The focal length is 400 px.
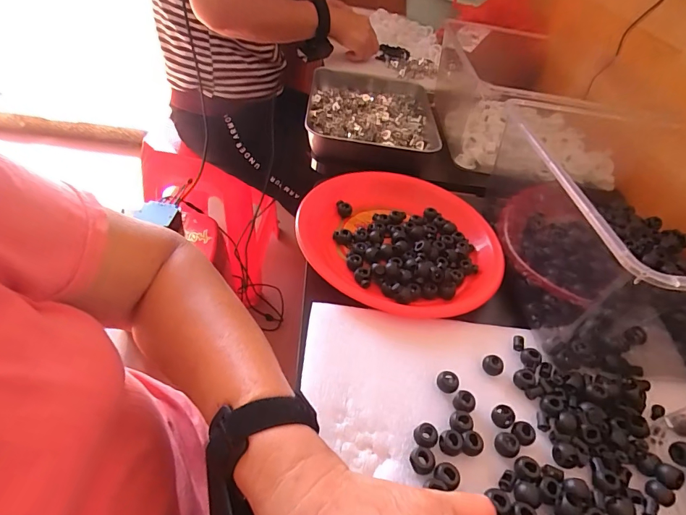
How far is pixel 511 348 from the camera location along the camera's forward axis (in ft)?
1.252

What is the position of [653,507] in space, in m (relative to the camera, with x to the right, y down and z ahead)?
(0.225, 0.181, 0.292)

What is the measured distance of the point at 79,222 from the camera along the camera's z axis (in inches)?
10.67

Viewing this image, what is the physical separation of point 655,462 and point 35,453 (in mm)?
411

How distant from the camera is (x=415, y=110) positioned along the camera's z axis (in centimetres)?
70.7

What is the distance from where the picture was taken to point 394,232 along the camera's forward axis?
0.471m

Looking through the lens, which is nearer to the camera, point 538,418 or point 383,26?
point 538,418

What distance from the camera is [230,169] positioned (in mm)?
975

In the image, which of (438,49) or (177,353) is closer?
(177,353)

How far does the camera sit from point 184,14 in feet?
2.521

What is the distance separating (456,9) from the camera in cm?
97.1

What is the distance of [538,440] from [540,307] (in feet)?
0.450

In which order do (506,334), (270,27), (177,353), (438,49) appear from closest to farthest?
(177,353) → (506,334) → (270,27) → (438,49)

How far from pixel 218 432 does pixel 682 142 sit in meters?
0.645

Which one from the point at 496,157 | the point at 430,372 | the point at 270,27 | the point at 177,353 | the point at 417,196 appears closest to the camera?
the point at 177,353

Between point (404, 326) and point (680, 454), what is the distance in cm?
22.6

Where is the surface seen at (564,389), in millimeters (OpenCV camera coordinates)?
(190, 114, 347)

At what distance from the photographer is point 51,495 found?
8.25 inches

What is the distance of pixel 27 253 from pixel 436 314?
31.6 cm

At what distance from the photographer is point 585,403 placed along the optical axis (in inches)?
13.15

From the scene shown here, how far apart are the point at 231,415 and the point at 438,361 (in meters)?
0.186

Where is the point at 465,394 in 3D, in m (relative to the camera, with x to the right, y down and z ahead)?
(0.100, 0.112, 0.328)

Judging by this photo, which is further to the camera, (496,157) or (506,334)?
(496,157)
